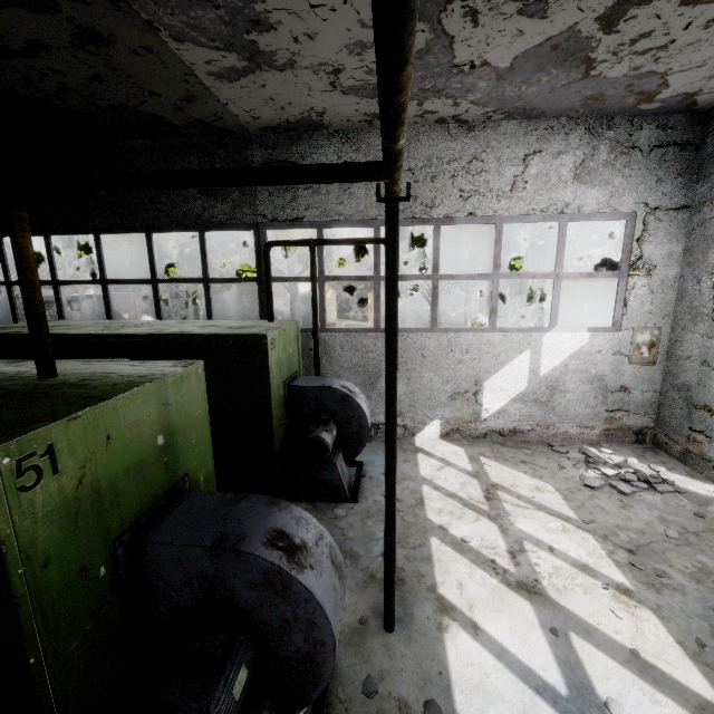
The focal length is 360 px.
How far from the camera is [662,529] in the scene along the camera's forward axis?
546 cm

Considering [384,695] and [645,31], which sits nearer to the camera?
[384,695]

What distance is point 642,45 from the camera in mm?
4926

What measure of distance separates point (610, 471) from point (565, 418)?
160cm

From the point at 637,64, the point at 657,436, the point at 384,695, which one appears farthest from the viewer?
the point at 657,436

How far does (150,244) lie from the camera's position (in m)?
8.45

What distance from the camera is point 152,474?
2.86 meters

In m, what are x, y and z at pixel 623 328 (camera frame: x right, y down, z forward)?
(5.82, -0.62, 7.80)

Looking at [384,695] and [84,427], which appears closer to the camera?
[84,427]

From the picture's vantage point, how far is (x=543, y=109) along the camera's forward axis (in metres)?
6.77

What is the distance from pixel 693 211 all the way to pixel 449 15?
6.42 m

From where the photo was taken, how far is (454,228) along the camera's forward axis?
1348 cm

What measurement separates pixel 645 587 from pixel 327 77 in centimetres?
839

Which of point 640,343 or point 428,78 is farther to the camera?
point 640,343

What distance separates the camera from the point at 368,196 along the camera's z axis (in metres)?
7.74

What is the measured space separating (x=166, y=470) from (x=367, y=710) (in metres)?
2.80

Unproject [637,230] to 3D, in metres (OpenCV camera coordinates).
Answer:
(5.81, -2.62, 7.39)

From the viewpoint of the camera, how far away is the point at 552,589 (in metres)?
4.42

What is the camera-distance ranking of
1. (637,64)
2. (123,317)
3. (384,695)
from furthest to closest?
(123,317), (637,64), (384,695)

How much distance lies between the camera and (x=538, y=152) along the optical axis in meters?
7.26

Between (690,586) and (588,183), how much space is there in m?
7.03

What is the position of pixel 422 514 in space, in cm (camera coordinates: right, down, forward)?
(107, 260, 587)

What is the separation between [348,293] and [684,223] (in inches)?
1860
